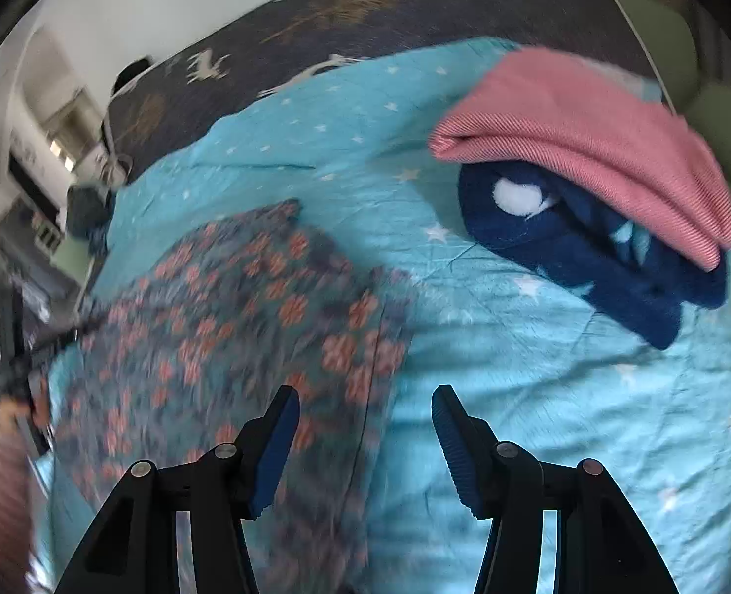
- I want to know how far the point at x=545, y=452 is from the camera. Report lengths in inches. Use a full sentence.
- The point at x=545, y=452 appears at a camera distance of 4.7 inches.
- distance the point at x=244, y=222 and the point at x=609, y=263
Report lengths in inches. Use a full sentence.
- A straight line from the point at x=244, y=222 to the point at x=609, y=263 would be 12.7 inches long.
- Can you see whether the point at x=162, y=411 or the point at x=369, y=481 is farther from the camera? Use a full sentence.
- Checking the point at x=162, y=411 against the point at x=369, y=481, the farther from the camera turns out to be the point at x=162, y=411.
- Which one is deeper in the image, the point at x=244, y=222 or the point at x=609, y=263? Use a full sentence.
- Comparing how far the point at x=609, y=263 and the point at x=244, y=222 are from the camera, the farther is the point at x=244, y=222.
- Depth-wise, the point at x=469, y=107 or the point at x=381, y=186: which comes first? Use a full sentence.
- Of the point at x=381, y=186 and the point at x=469, y=107, the one nearer the lens is the point at x=469, y=107.
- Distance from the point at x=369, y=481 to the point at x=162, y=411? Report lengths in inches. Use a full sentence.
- distance from the point at x=162, y=411 to the point at x=369, y=481 is roughly 6.7 inches
